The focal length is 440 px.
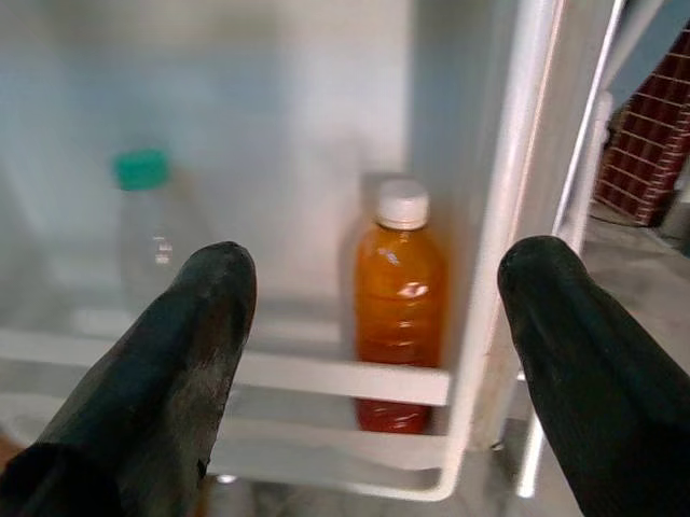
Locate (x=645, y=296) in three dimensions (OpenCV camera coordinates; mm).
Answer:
(617, 91, 888)

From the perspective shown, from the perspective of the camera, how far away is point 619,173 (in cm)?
117.8

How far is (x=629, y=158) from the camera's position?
1.145 m

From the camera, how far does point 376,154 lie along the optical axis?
0.782ft

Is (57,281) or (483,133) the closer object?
(483,133)

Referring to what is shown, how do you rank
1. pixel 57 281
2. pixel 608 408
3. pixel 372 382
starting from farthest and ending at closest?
1. pixel 57 281
2. pixel 372 382
3. pixel 608 408

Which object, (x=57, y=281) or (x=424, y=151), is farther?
(x=57, y=281)

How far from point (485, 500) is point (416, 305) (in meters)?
0.487

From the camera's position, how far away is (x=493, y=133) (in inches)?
6.51

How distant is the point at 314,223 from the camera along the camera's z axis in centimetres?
26.7

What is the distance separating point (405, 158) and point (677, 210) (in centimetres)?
114.6

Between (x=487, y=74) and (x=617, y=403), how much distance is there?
0.145m

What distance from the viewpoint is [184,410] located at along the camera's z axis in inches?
2.58

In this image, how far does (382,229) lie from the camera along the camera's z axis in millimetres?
247

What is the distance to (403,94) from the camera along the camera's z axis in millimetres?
223

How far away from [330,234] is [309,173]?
40 millimetres

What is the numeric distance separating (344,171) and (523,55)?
0.393 feet

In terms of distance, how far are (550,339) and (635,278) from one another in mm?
1047

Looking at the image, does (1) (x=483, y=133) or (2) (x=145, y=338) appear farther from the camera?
(1) (x=483, y=133)

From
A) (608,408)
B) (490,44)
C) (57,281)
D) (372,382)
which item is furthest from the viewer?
(57,281)

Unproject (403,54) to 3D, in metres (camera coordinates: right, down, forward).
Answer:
(0.029, -0.098, 0.216)

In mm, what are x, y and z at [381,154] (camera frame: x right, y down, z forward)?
(20, -53, 238)

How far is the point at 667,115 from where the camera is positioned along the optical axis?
3.400 feet
